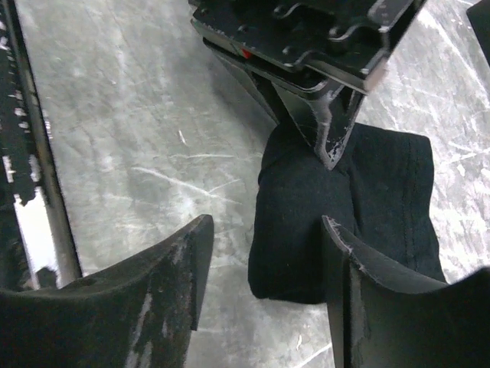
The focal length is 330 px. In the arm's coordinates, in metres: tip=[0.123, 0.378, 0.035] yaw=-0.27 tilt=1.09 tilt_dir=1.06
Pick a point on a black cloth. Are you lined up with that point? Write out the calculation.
Black cloth: pixel (374, 192)
Where the gripper would land if it went straight down: (263, 224)
Gap right in the image ≈ 0.077 m
Gap up in the image ≈ 0.021 m
Image right, in the arm's axes = (cos(yaw), sin(yaw)) = (cos(-0.27), sin(-0.27)) = (0.964, -0.267)
Image up, in the arm's axes = (-sin(yaw), cos(yaw)) = (0.267, 0.964)
Move = gap right × image right + gap up × image up = 0.077 × (0.964, -0.267) + 0.021 × (0.267, 0.964) = (0.080, 0.000) m
New position = tip + move = (0.123, 0.378) + (0.080, 0.000) = (0.203, 0.378) m
Distance to move = √(0.080² + 0.000²) = 0.080 m
Lined up (within 0.02 m)? 0.080 ≥ 0.02, so no
